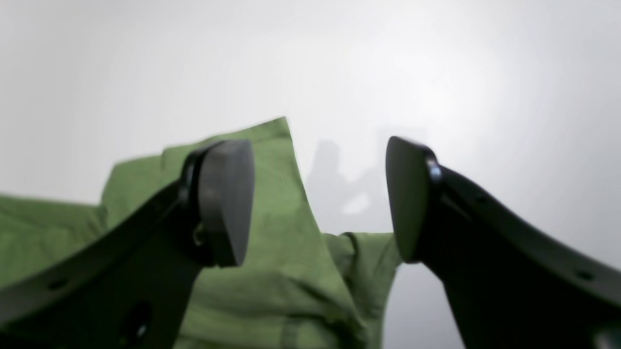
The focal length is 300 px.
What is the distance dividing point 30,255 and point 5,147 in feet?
0.315

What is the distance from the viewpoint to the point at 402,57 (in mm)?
265

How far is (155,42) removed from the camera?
26.8cm

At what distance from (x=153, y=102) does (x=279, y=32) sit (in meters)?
0.126

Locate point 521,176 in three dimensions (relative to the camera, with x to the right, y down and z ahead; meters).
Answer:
(0.180, 0.002, 0.250)

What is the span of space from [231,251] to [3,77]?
1.051 feet

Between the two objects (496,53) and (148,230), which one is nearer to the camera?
(148,230)

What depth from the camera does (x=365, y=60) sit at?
0.265 metres

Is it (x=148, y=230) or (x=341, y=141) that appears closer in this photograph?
(x=148, y=230)

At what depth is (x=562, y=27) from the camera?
268mm

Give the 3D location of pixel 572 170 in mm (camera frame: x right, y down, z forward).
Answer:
(226, -3, 251)

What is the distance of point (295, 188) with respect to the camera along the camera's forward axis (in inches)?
9.80

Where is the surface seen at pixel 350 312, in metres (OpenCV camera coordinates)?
(0.030, 0.105, 0.229)

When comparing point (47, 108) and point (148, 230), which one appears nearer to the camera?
point (148, 230)

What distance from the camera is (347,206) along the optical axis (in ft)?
0.811

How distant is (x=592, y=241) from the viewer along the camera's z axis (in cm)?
24.2

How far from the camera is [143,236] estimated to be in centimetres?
6.6

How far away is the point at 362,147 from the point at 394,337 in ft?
0.505

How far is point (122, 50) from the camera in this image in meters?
0.267

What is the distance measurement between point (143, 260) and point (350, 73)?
236 mm

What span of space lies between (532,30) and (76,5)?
41.8cm
